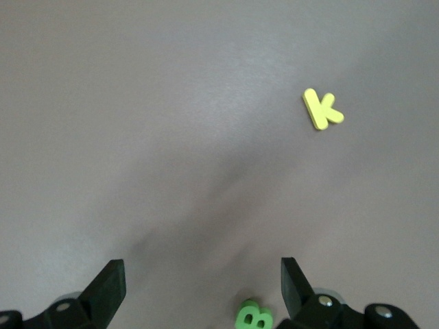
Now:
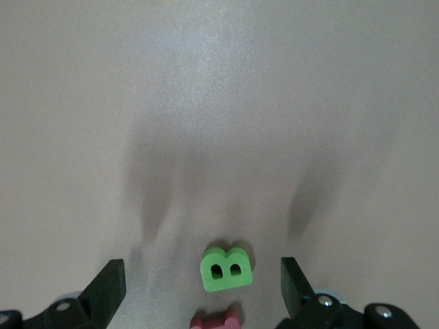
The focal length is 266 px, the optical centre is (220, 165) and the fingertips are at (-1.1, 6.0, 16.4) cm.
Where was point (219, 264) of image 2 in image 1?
[252, 315]
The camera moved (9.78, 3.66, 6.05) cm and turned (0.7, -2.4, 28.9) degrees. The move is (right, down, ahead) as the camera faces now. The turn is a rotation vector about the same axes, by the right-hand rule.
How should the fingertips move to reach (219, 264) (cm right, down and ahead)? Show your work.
Same point in image 1: (252, 315)
Lens distortion: small
With the camera's turn undone = (252, 315) rotated by (-0.7, 2.4, -28.9) degrees = (334, 283)
Parallax in x = 334 - 219 = 115 px
Pixels from centre = 334 - 220 = 114 px
Depth = (focal length * move right - pixels from centre * move ahead) / parallax = (266 * 9.78 - 114 * 6.05) / 115 = (2601.48 - 689.7) / 115 = 1911.78 / 115 = 16.6 cm
Right of the camera = (x - centre x) * depth / focal length = (219 - 220) * 16.6 / 266 = -0.1 cm
Down from the camera = (y - centre y) * depth / focal length = (264 - 165) * 16.6 / 266 = 6.2 cm
Offset = (right, down, depth) - fingertips = (-0.1, 6.2, 16.6) - (-1.1, 6.0, 16.4) = (1.0, 0.2, 0.2) cm
Is that point where the fingertips would close? yes
